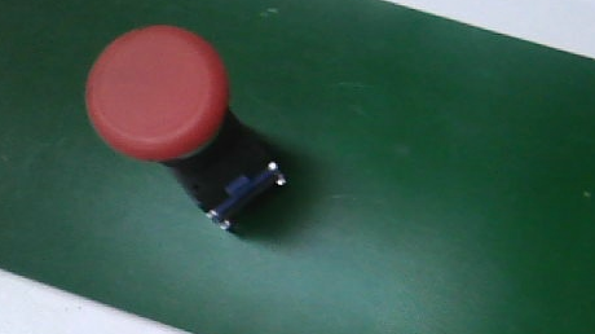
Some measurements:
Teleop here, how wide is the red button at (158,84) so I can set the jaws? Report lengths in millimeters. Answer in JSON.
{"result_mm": 36}

